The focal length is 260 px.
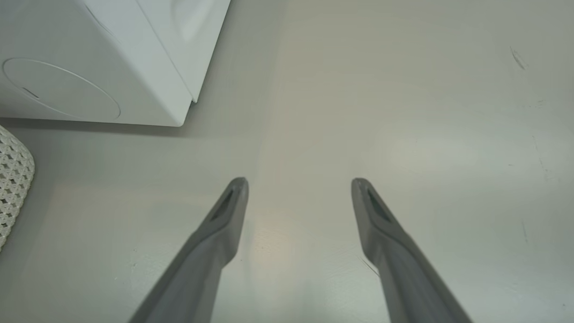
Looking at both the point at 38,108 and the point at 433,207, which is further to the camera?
the point at 38,108

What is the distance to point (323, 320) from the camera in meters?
0.245

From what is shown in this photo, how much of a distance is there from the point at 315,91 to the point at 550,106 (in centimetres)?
32.6

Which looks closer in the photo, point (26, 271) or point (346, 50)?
point (26, 271)

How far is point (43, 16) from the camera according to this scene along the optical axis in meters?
0.203

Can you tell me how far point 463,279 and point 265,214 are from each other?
218mm

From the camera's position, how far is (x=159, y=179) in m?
0.331

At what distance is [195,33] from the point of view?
1.177 feet

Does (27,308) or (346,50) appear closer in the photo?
(27,308)

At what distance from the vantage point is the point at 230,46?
451 millimetres

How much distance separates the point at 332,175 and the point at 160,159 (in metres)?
0.223

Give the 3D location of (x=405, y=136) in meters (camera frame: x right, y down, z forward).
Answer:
(0.153, -0.033, 0.344)

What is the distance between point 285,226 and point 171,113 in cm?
18.5

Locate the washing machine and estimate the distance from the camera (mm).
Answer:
(80, 39), 221 mm

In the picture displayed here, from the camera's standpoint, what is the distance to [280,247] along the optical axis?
282 millimetres

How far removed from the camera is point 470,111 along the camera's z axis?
35.8 centimetres

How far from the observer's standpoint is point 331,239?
28.4 cm

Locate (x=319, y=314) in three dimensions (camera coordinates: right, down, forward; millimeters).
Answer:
(32, 150, 248)
